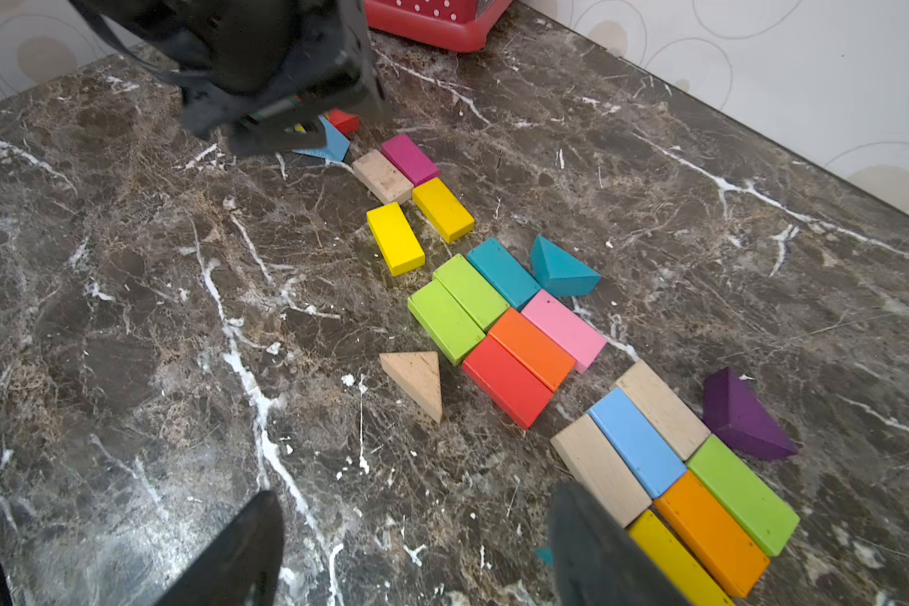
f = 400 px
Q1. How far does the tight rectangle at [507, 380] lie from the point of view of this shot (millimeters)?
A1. 285 mm

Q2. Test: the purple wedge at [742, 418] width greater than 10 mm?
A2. yes

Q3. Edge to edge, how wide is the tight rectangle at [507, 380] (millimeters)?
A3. 32 mm

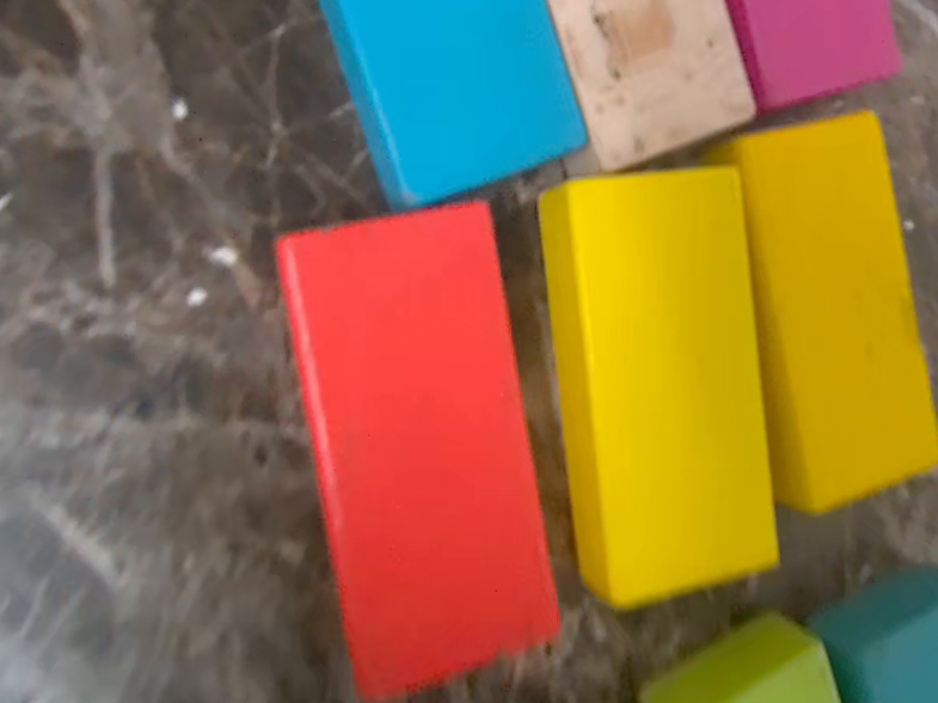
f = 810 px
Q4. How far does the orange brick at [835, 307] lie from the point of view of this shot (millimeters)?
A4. 135 mm

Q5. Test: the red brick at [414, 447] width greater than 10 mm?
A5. yes

